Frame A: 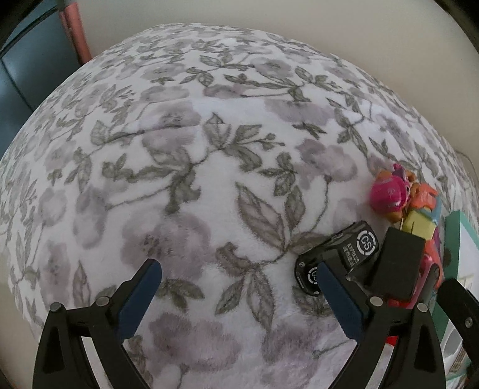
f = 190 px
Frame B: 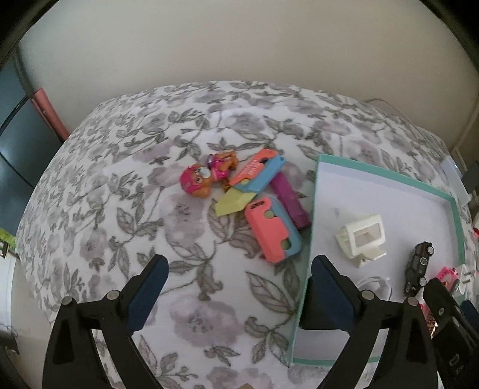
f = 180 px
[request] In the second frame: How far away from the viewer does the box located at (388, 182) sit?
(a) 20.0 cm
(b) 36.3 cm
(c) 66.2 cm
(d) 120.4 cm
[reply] a
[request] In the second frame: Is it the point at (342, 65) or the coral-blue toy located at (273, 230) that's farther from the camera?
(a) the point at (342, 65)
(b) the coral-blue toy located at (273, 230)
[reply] a
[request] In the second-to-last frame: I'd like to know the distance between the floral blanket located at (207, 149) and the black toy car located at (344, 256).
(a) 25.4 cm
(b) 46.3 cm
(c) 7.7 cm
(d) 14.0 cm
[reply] d
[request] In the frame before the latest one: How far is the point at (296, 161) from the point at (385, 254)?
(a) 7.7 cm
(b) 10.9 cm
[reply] b
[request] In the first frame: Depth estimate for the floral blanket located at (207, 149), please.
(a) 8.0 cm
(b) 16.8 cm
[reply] b
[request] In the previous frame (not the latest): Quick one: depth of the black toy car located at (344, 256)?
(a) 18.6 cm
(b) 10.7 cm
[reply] b
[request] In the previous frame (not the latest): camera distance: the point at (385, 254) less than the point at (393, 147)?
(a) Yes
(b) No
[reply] a
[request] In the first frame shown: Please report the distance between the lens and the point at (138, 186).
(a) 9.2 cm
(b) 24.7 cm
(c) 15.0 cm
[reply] c
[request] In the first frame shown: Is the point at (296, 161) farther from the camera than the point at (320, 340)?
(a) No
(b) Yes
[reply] b
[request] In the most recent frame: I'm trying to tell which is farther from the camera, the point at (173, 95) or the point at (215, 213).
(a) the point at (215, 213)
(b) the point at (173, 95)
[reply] b
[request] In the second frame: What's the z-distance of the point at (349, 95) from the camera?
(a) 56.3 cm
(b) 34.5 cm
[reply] b
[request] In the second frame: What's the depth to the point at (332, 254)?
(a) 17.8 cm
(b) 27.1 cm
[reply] a
